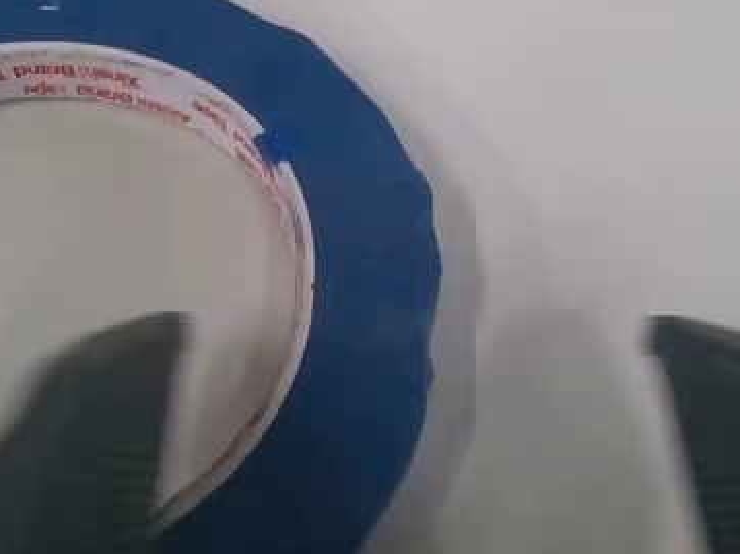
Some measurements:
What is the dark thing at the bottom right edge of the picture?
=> A gripper finger
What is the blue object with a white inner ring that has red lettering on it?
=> It is a roll of tape.
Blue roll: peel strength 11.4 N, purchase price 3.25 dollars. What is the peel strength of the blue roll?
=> 11.4 N
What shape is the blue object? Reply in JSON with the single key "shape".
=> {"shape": "ring"}
Estimate, in the real 3D scene, the distance from the blue tape roll at (x=306, y=91) to pixel (x=440, y=474). (in mm) Roughly is fine. Write numbers in words.
=> sixty-four millimetres
the depth at pixel (x=400, y=550), in mm? Roughly is fine. Write numbers in words.
=> one hundred eleven millimetres
How far does the blue tape roll at (x=306, y=91) lie from the point of view of this shot, in mm? Roughly is fine. Write numbers in words.
=> one hundred thirty-two millimetres
